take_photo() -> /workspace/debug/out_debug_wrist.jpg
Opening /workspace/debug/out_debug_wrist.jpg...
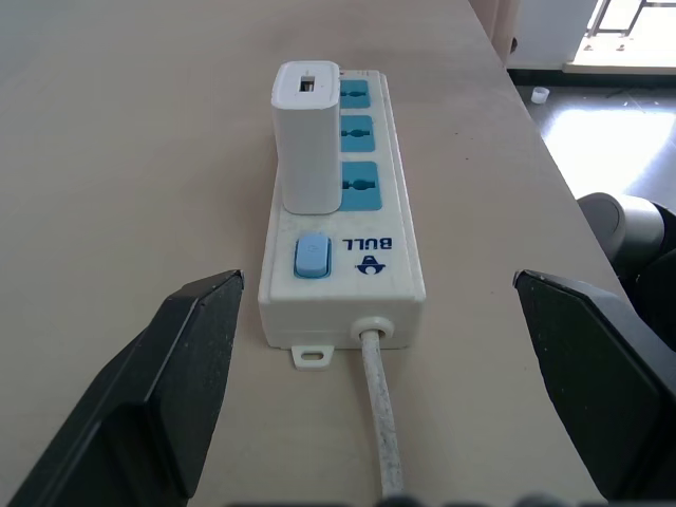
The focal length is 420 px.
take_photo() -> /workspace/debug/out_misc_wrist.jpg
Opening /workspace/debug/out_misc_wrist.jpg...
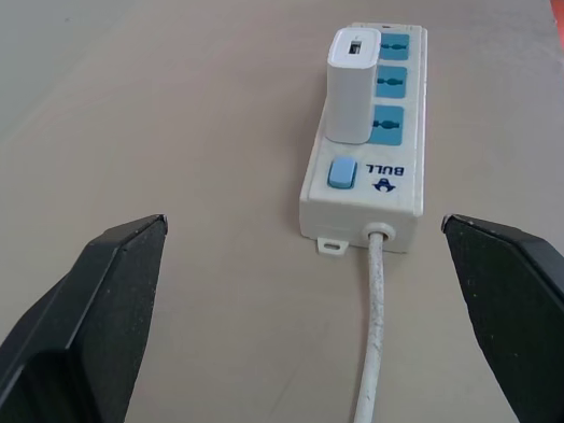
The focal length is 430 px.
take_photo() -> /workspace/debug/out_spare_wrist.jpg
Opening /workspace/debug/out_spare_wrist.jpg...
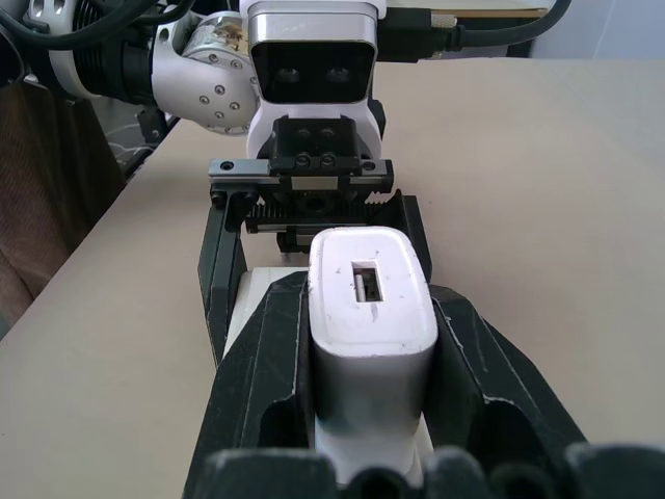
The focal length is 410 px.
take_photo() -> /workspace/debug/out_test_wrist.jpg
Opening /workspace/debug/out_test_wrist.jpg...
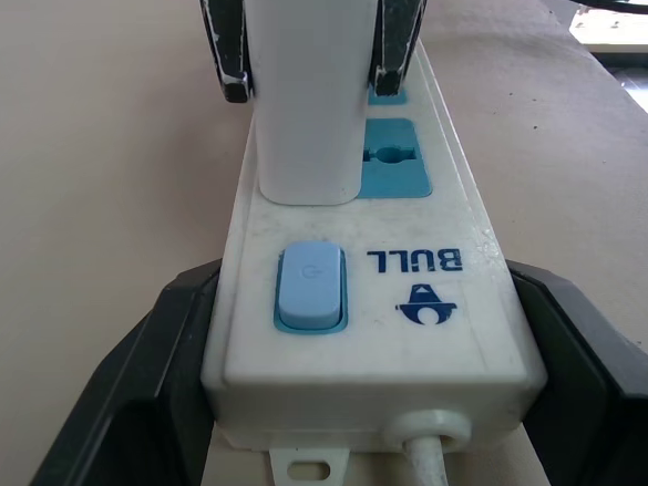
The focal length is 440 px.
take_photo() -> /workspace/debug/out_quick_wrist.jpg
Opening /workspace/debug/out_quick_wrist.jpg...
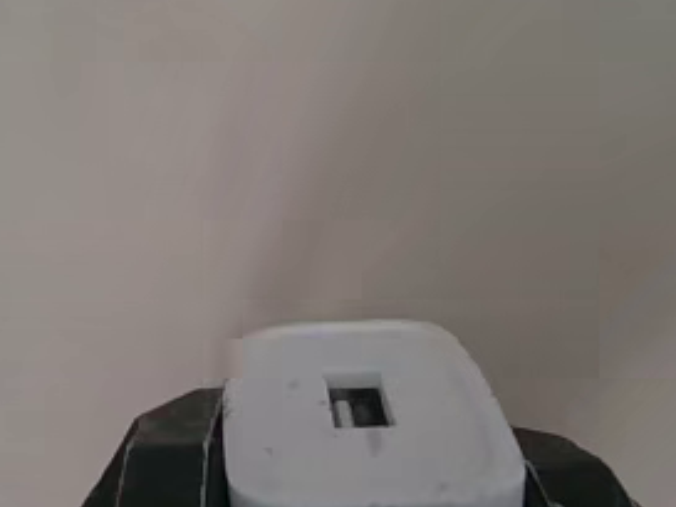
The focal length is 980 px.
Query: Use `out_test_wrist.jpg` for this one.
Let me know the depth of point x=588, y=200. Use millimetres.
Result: Approx. 150 millimeters
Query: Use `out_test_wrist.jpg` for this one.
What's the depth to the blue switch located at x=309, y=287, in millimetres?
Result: Approx. 81 millimeters
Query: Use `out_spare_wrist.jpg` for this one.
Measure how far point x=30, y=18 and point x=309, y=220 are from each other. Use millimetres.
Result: Approx. 207 millimeters
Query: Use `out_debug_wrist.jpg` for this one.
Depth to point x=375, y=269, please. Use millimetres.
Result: Approx. 149 millimeters
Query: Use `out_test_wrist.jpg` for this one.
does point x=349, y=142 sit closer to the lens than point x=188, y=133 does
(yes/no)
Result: Yes
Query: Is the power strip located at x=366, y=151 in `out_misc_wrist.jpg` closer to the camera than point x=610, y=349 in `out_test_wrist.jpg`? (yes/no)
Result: No
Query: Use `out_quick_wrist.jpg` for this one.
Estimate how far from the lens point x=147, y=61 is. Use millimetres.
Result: Approx. 106 millimeters
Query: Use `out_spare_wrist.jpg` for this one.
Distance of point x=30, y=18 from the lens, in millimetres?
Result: Approx. 231 millimeters
